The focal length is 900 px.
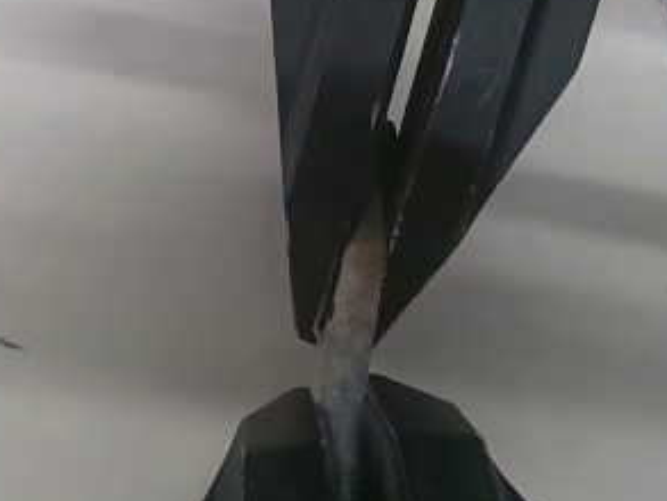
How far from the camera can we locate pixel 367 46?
92mm

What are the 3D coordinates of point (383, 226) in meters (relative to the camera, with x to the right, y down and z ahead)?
(0.005, -0.002, 0.099)

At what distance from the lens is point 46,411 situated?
4.01 inches

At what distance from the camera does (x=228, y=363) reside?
109mm

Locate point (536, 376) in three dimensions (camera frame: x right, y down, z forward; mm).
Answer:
(26, 16, 117)

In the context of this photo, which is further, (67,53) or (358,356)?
(67,53)

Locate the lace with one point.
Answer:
(344,356)

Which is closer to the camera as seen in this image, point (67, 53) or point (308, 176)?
point (308, 176)

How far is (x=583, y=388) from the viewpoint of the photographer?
0.118 m

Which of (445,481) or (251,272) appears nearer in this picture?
(445,481)

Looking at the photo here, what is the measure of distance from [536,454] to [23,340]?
0.065 m

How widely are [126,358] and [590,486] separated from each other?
5.8cm

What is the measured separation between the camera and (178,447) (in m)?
0.100

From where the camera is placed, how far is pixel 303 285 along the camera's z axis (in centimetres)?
10.1

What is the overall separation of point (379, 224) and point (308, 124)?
0.54 inches

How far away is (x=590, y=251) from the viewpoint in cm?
13.9

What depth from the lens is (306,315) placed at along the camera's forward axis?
0.104m

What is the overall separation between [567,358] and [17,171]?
83 mm
